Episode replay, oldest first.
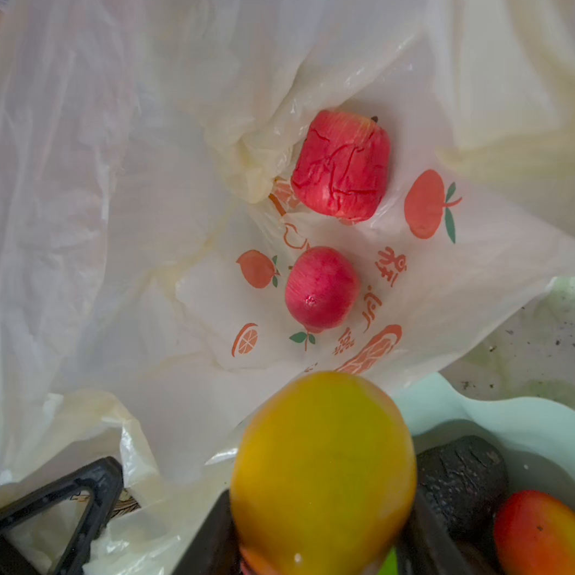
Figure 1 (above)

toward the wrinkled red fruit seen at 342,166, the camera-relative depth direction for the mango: farther
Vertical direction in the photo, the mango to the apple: up.
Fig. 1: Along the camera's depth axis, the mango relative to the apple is closer.
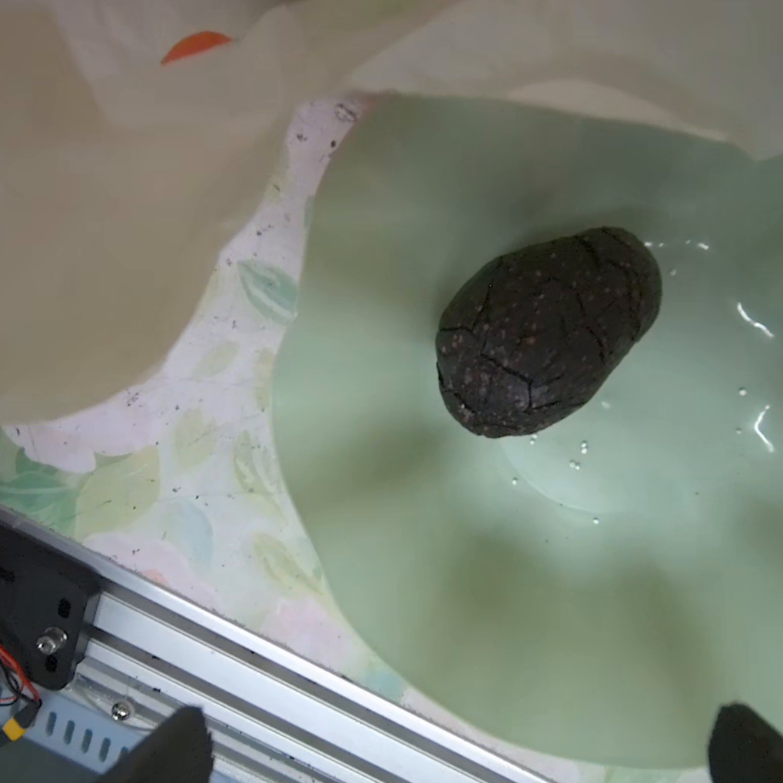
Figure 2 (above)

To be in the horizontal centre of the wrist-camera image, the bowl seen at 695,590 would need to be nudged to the left.
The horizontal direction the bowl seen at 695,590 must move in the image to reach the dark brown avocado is left.
